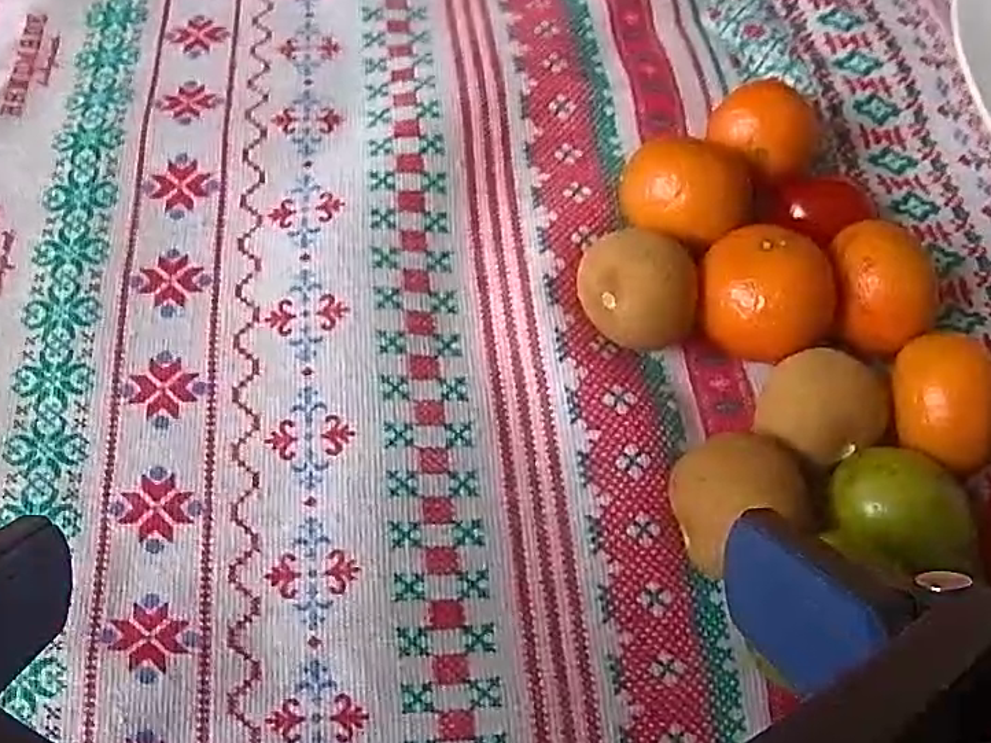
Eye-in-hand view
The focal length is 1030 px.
Can you estimate how wide the brownish fruit near (634, 279) actually is?
Options: 3.9 cm | 2.6 cm
Answer: 2.6 cm
how far away is the brownish fruit near (634, 279) from the camera in this shot
Options: 42.4 cm | 21.4 cm
Answer: 21.4 cm
